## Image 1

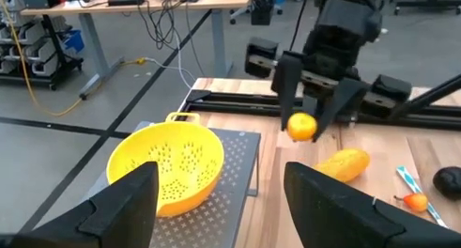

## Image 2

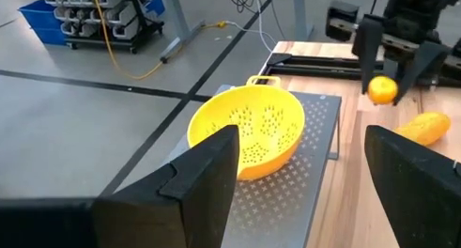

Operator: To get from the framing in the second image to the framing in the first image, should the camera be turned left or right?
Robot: Right
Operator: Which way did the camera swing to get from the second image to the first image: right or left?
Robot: Right
